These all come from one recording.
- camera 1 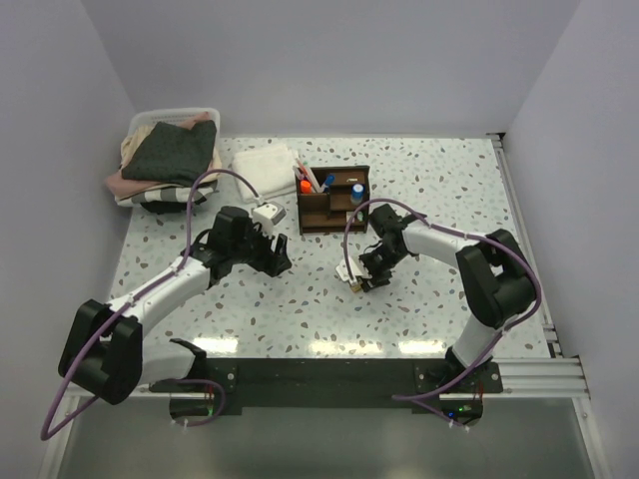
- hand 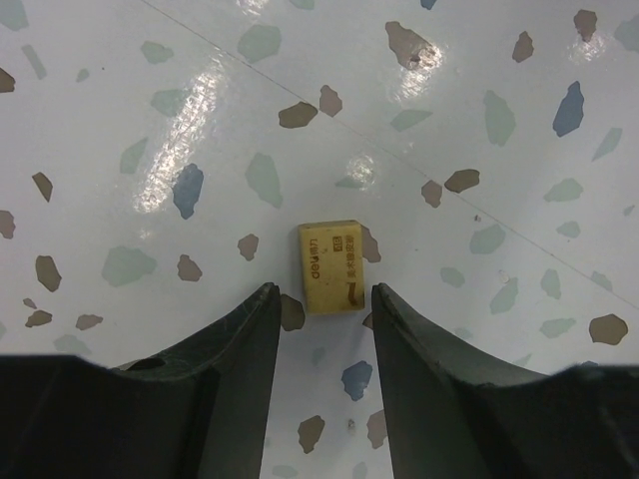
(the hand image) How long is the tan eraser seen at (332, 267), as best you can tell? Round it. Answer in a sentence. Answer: The object referred to as the tan eraser seen at (332, 267) is roughly 3 cm long.
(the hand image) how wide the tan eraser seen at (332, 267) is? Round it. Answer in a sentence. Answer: The breadth of the tan eraser seen at (332, 267) is about 2 cm.
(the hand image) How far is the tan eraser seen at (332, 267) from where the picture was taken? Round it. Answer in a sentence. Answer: The depth at the tan eraser seen at (332, 267) is 14 cm.
